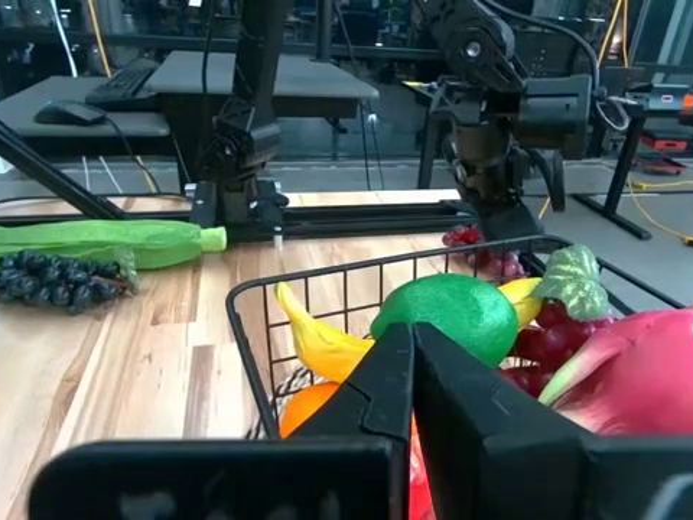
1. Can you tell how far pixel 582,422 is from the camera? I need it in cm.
Approximately 22.4 cm
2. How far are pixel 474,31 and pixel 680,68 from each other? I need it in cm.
Approximately 420.4 cm
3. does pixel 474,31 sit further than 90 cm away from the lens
Nope
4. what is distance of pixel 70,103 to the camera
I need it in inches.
Approximately 34.9 in
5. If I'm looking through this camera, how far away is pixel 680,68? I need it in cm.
Approximately 353.7 cm
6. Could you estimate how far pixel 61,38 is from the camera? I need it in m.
Approximately 2.977 m
